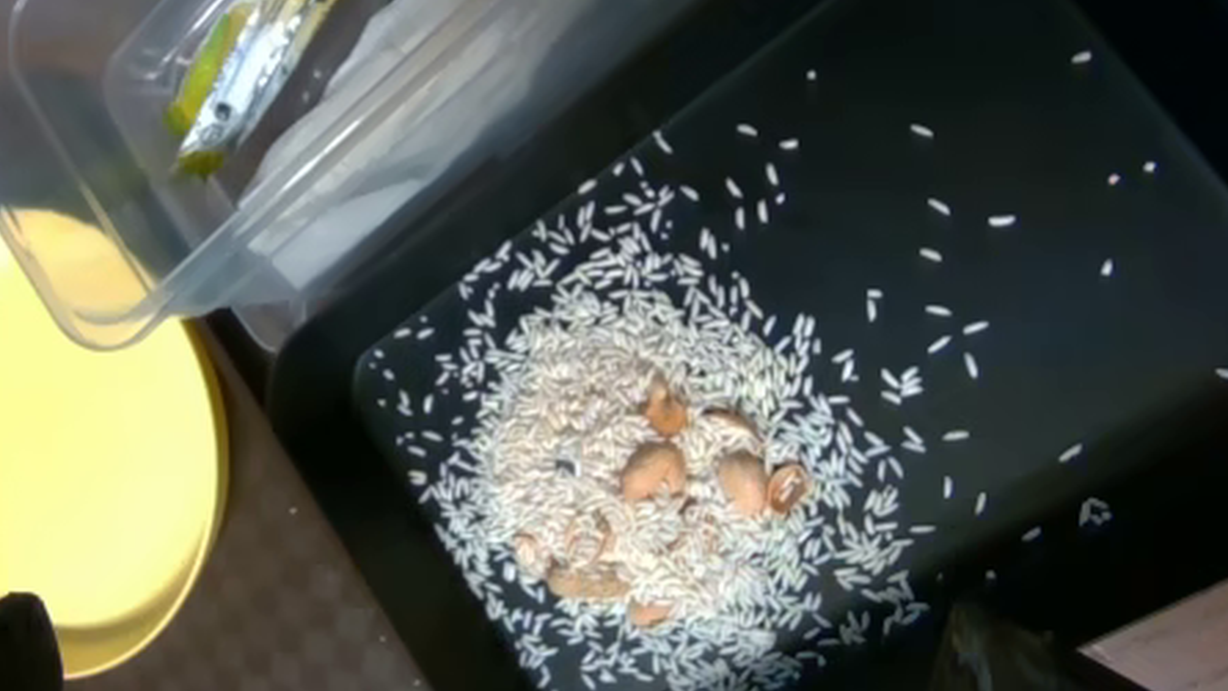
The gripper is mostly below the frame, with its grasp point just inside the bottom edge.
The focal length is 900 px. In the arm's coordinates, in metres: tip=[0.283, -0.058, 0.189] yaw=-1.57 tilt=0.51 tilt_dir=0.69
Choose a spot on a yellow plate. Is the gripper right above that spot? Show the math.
Yellow plate: pixel (37, 441)
Spot straight below the gripper: (699, 439)
Gap right in the picture ≈ -0.268 m
Gap up in the picture ≈ -0.015 m
Picture right, in the arm's axes = (cos(yaw), sin(yaw)) = (cos(-1.57), sin(-1.57)) = (0.001, -1.000)
Picture up, in the arm's axes = (-sin(yaw), cos(yaw)) = (1.000, 0.001)
Move = gap right · picture right + gap up · picture up = -0.268 · (0.001, -1.000) + (-0.015) · (1.000, 0.001) = (-0.015, 0.268) m
New position = tip + move = (0.283, -0.058) + (-0.015, 0.268) = (0.268, 0.210) m
Distance to move = √((-0.015)² + 0.268²) = 0.268 m
Lined up (within 0.02 m)? 0.268 ≥ 0.02, so no
